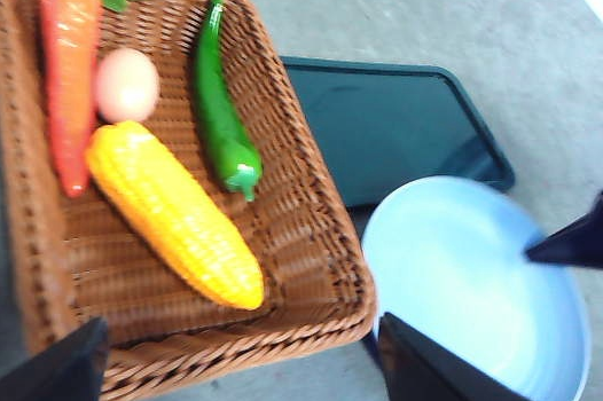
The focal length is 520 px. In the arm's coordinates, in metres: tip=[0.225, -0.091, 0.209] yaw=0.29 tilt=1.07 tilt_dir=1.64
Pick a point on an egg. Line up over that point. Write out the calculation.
Egg: at (127, 85)
Going straight down, the gripper lands: below the picture
Offset right in the picture: about -0.034 m
Offset up in the picture: about 0.221 m
Picture right, in the arm's axes = (cos(yaw), sin(yaw)) = (cos(0.29), sin(0.29)) = (0.958, 0.286)
Picture up, in the arm's axes = (-sin(yaw), cos(yaw)) = (-0.286, 0.958)
Move = offset right * picture right + offset up * picture up = -0.034 * (0.958, 0.286) + 0.221 * (-0.286, 0.958) = (-0.096, 0.202) m
New position = tip + move = (0.225, -0.091) + (-0.096, 0.202) = (0.129, 0.111) m
Length of the move = sqrt((-0.096)^2 + 0.202^2) = 0.224 m
Lined up already (within 0.02 m)? 0.224 >= 0.02, so no
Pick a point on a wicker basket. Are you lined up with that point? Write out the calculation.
Wicker basket: at (42, 285)
Going straight down, the gripper lands: below the picture
Offset right in the picture: about -0.052 m
Offset up in the picture: about 0.066 m
Picture right, in the arm's axes = (cos(yaw), sin(yaw)) = (cos(0.29), sin(0.29)) = (0.958, 0.286)
Picture up, in the arm's axes = (-sin(yaw), cos(yaw)) = (-0.286, 0.958)
Move = offset right * picture right + offset up * picture up = -0.052 * (0.958, 0.286) + 0.066 * (-0.286, 0.958) = (-0.069, 0.048) m
New position = tip + move = (0.225, -0.091) + (-0.069, 0.048) = (0.156, -0.043) m
Length of the move = sqrt((-0.069)^2 + 0.048^2) = 0.084 m
Lined up (within 0.02 m)? 0.084 >= 0.02, so no
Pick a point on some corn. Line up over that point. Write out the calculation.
Corn: at (173, 214)
Going straight down, the gripper lands: below the picture
Offset right in the picture: about 0.005 m
Offset up in the picture: about 0.126 m
Picture right, in the arm's axes = (cos(yaw), sin(yaw)) = (cos(0.29), sin(0.29)) = (0.958, 0.286)
Picture up, in the arm's axes = (-sin(yaw), cos(yaw)) = (-0.286, 0.958)
Move = offset right * picture right + offset up * picture up = 0.005 * (0.958, 0.286) + 0.126 * (-0.286, 0.958) = (-0.031, 0.122) m
New position = tip + move = (0.225, -0.091) + (-0.031, 0.122) = (0.194, 0.031) m
Length of the move = sqrt((-0.031)^2 + 0.122^2) = 0.126 m
Lined up already (within 0.02 m)? 0.126 >= 0.02, so no
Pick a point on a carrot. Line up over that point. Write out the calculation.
Carrot: at (70, 71)
Going straight down, the gripper lands: below the picture
Offset right in the picture: about -0.070 m
Offset up in the picture: about 0.214 m
Picture right, in the arm's axes = (cos(yaw), sin(yaw)) = (cos(0.29), sin(0.29)) = (0.958, 0.286)
Picture up, in the arm's axes = (-sin(yaw), cos(yaw)) = (-0.286, 0.958)
Move = offset right * picture right + offset up * picture up = -0.070 * (0.958, 0.286) + 0.214 * (-0.286, 0.958) = (-0.128, 0.185) m
New position = tip + move = (0.225, -0.091) + (-0.128, 0.185) = (0.097, 0.094) m
Length of the move = sqrt((-0.128)^2 + 0.185^2) = 0.225 m
Lined up already (within 0.02 m)? 0.225 >= 0.02, so no
